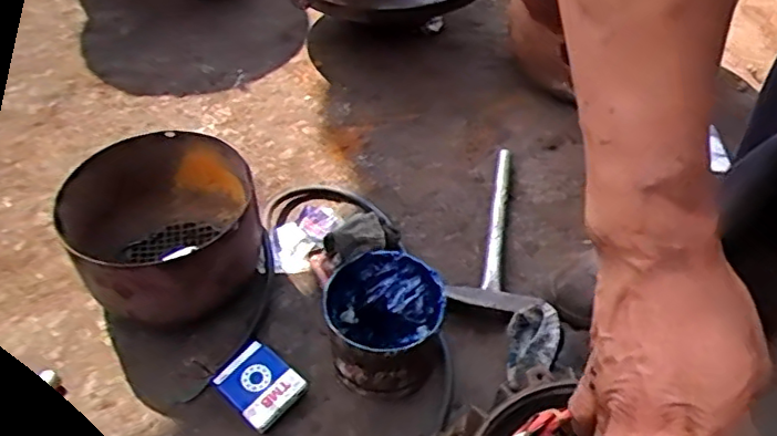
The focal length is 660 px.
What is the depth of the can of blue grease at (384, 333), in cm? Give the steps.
Edge pixels: (384, 250), (385, 398)
True span ~ 15.7 cm
Span in pixels = sqrt((385 - 384)**2 + (398 - 250)**2) = 148 px
Depth = focal length * true span / span in pixels = 660 * 15.7 / 148 = 70.0 cm
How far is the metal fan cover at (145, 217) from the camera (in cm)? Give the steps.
Edge pixels: (54, 227), (262, 227)
True span ~ 23.9 cm
Span in pixels = 262 - 54 = 208 px
Depth = focal length * true span / span in pixels = 660 * 23.9 / 208 = 75.8 cm
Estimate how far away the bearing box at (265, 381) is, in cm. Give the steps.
Edge pixels: (233, 358), (286, 410)
True span ~ 7.8 cm
Span in pixels = sqrt((286 - 233)**2 + (410 - 358)**2) = 74 px
Depth = focal length * true span / span in pixels = 660 * 7.8 / 74 = 69.6 cm
